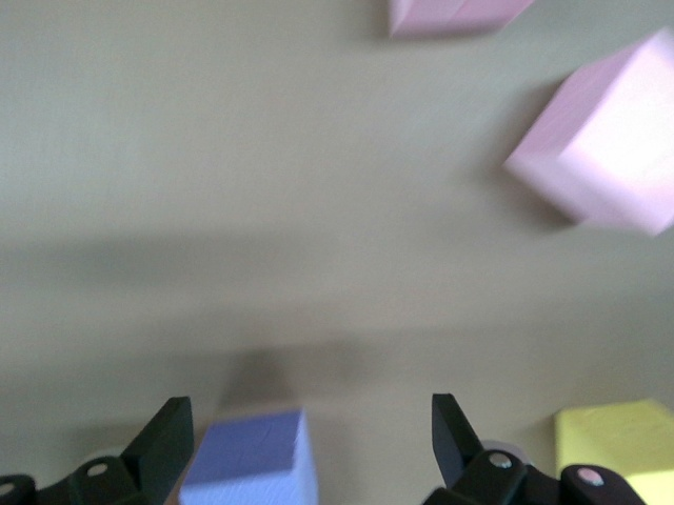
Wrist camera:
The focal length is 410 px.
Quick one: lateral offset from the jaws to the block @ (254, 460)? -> Looks like 0.033 metres to the left.
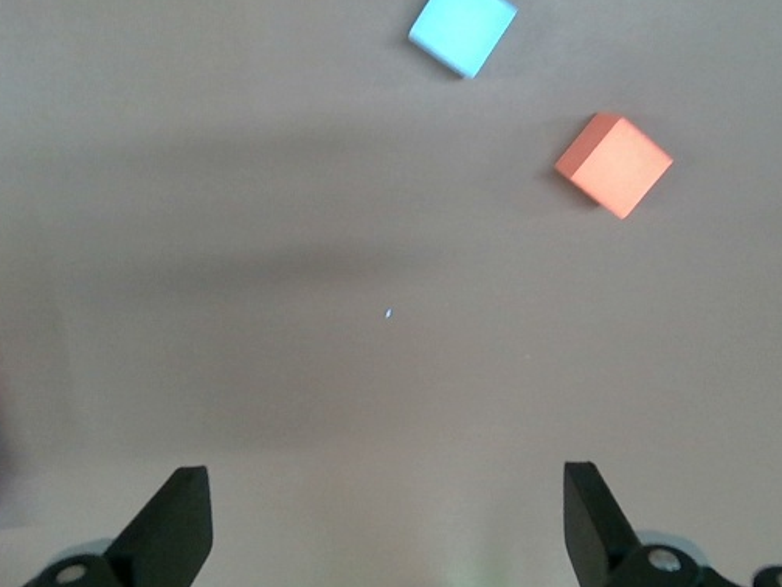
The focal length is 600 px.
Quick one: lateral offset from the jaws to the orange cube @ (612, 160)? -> Looks like 0.165 metres to the right.
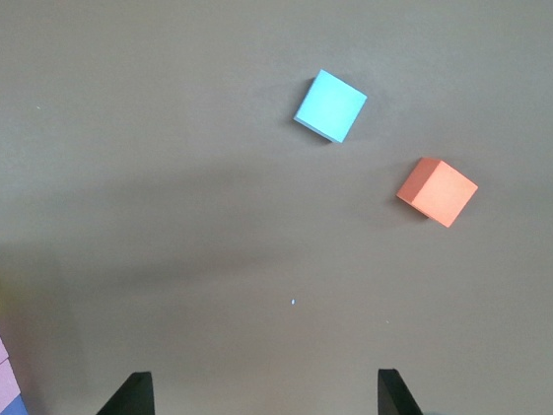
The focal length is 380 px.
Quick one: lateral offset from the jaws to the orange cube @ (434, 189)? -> Looks like 0.187 metres to the right.
